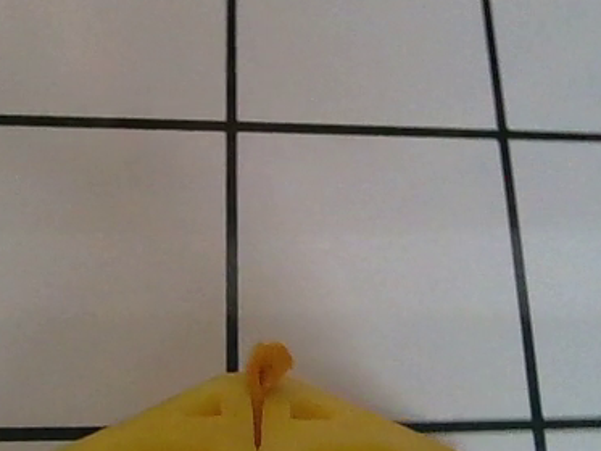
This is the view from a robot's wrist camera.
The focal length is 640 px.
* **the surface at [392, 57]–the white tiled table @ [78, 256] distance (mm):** 133
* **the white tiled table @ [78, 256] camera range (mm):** 201
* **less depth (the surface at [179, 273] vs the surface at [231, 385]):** surface at [231, 385]
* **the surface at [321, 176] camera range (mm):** 222
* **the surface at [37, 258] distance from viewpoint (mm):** 199
